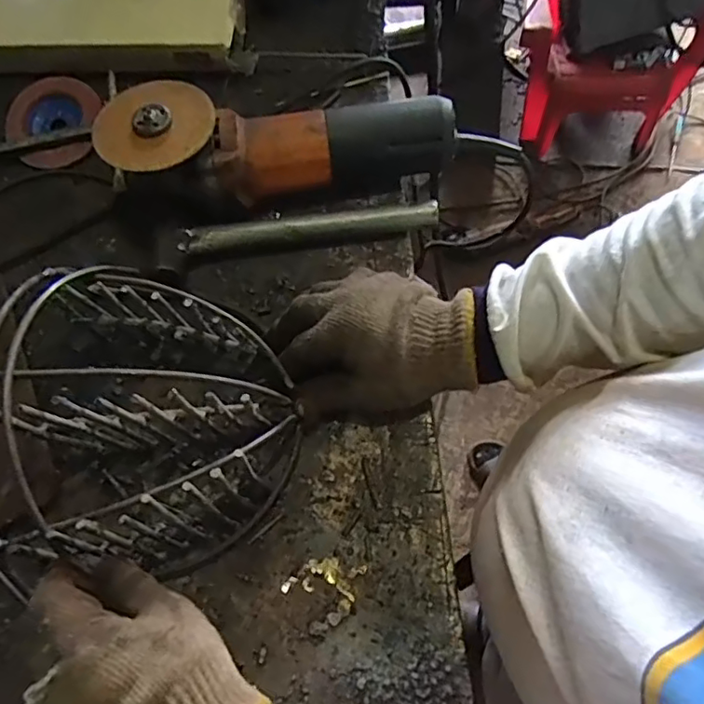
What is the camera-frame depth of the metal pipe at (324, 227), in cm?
49.6
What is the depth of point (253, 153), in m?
0.448
